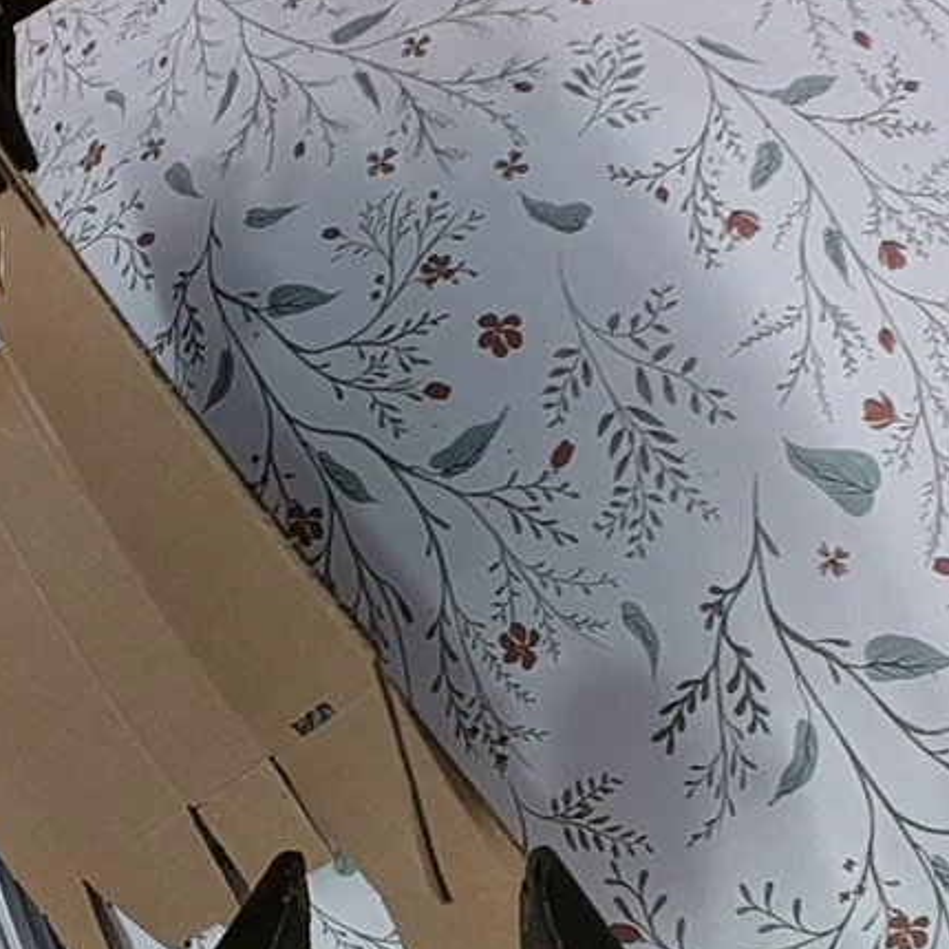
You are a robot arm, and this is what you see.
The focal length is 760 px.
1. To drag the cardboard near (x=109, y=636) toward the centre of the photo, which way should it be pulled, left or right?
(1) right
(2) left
(1)
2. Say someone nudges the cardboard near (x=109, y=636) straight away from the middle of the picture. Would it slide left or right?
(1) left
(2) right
(1)
